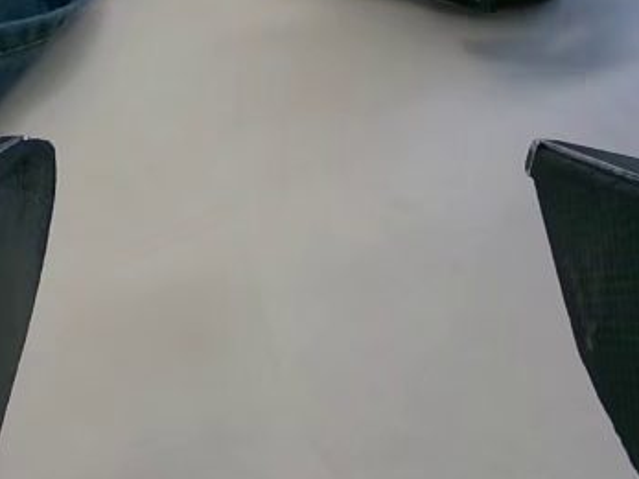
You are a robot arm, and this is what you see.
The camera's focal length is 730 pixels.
How far into the scene is the surface at x=249, y=2, counting from the camera?
A) 28.7 centimeters
B) 13.1 centimeters
C) 6.0 centimeters
Answer:
A
Out of the surface at x=293, y=69 and the surface at x=383, y=220, which is closer in?
A) the surface at x=293, y=69
B) the surface at x=383, y=220
Answer:
B
I need to know: is the surface at x=542, y=81 over 60 centimeters from the camera?
A) No
B) Yes
Answer:
A
What's the camera depth reading for the surface at x=85, y=129?
A) 41.1 centimeters
B) 22.0 centimeters
C) 11.8 centimeters
D) 6.3 centimeters
Answer:
B
How far off is the surface at x=336, y=91 from the surface at x=249, y=2?
A) 6.1 centimeters
B) 11.0 centimeters
C) 35.5 centimeters
D) 19.7 centimeters
Answer:
A
how about the surface at x=558, y=122, is it farther than 10 centimeters from the camera
A) Yes
B) No
Answer:
A
